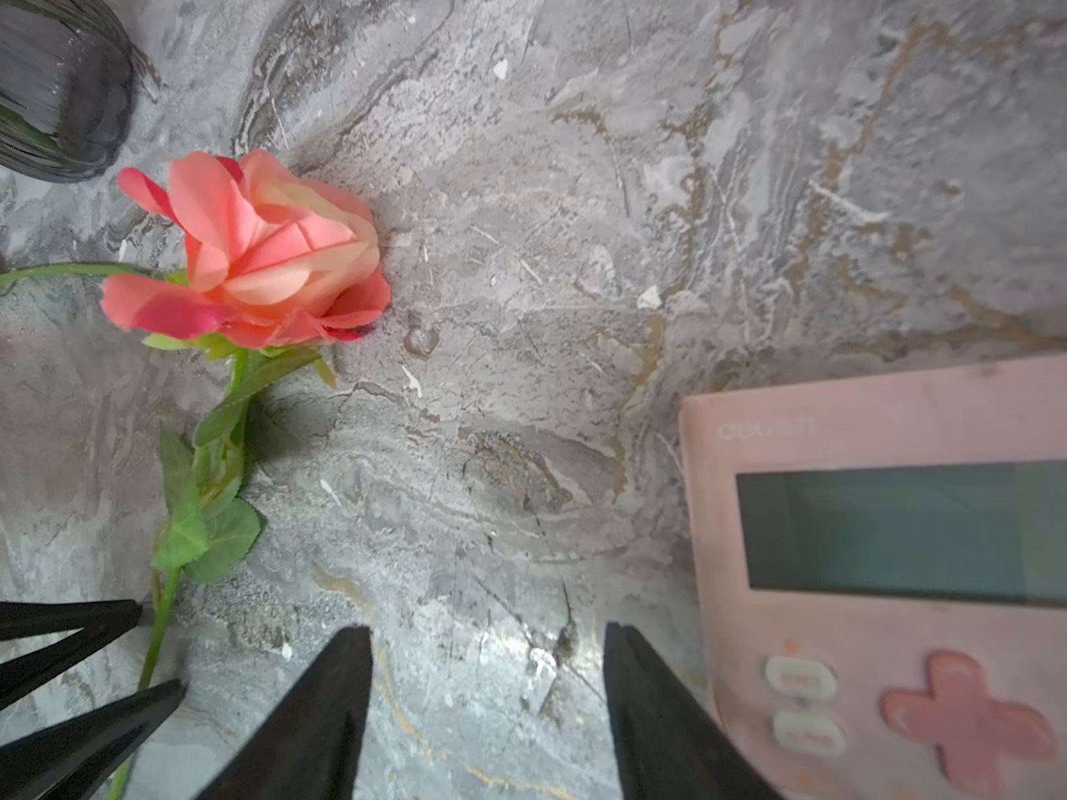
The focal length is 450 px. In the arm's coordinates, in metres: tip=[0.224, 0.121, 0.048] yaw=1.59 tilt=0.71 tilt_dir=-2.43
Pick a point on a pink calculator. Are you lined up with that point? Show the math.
Pink calculator: pixel (915, 540)
Spot straight below the gripper: (562, 587)
Offset right in the picture ≈ 0.075 m
Offset up in the picture ≈ 0.025 m
Picture right, in the arm's axes = (cos(yaw), sin(yaw)) = (cos(1.59), sin(1.59)) = (-0.019, 1.000)
Picture up, in the arm's axes = (-sin(yaw), cos(yaw)) = (-1.000, -0.019)
Move = offset right * picture right + offset up * picture up = 0.075 * (-0.019, 1.000) + 0.025 * (-1.000, -0.019) = (-0.026, 0.075) m
Target = tip + move = (0.224, 0.121) + (-0.026, 0.075) = (0.198, 0.196) m
Length of the move = sqrt((-0.026)^2 + 0.075^2) = 0.079 m
Lined up (within 0.02 m)? 0.079 >= 0.02, so no
